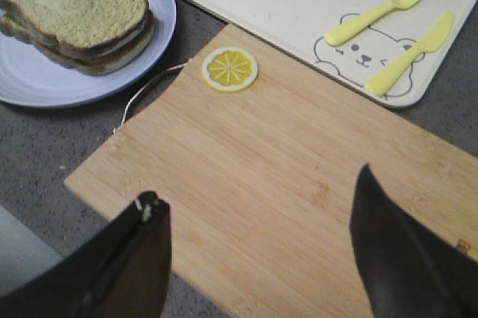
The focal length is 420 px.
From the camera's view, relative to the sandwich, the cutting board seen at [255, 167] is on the right.
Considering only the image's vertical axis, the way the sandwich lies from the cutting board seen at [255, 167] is up.
